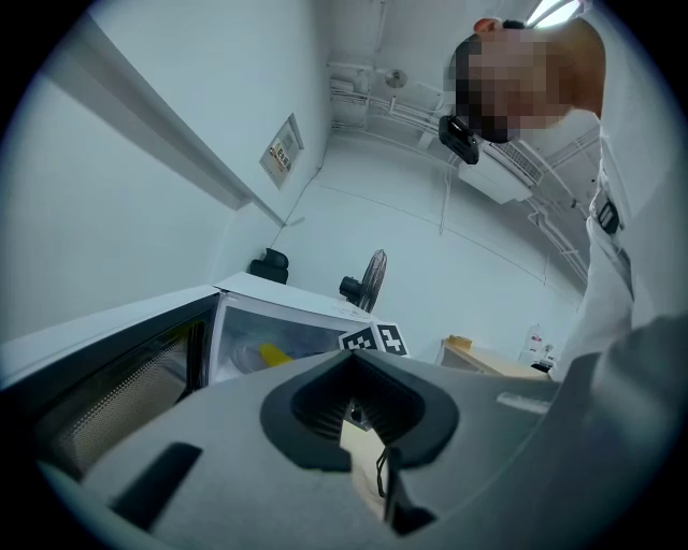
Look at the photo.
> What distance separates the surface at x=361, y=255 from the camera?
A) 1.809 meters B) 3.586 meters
A
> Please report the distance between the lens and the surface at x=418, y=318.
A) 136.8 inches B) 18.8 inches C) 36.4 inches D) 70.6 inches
D
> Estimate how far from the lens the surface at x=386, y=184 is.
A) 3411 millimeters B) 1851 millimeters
B
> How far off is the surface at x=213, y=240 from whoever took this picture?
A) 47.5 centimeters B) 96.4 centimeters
B
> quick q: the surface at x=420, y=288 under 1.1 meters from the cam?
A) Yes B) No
B
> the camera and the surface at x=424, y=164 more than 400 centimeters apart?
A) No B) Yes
A
